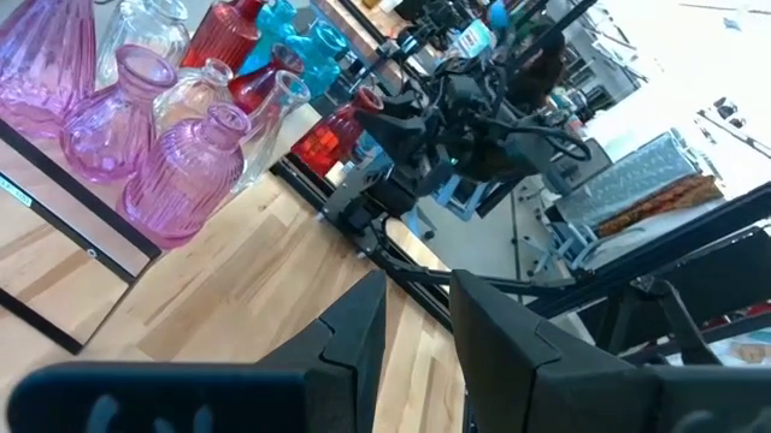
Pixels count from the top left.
what sideways move puts the gripper in line with the red vase at (325, 146)? It's 8.6 centimetres to the left.
what sideways move puts the gripper in line with the tall pink ribbed vase at (46, 29)? It's 23.3 centimetres to the left.
what sideways move puts the gripper in line with the smaller pink bottle vase at (109, 131)? It's 21.2 centimetres to the left.
Tell me the distance from the viewpoint to the smaller pink bottle vase at (109, 131). That's 27.8 centimetres.
